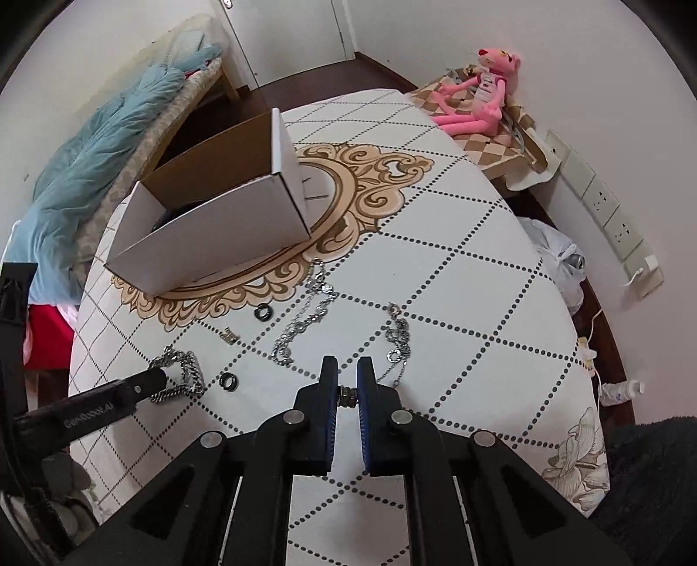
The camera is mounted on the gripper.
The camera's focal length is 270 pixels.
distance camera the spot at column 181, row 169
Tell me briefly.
The camera is separated from the spot at column 181, row 169 by 8.9 in.
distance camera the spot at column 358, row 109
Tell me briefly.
The camera is separated from the spot at column 358, row 109 by 11.9 in.
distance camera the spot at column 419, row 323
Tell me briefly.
The camera is separated from the spot at column 419, row 323 by 6.5 in.
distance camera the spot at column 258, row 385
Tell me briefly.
The camera is separated from the spot at column 258, row 385 by 6.6 in.
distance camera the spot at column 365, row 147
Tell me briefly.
The camera is separated from the spot at column 365, row 147 by 10.0 in.
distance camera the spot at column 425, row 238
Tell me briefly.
The camera is separated from the spot at column 425, row 238 by 7.5 in.
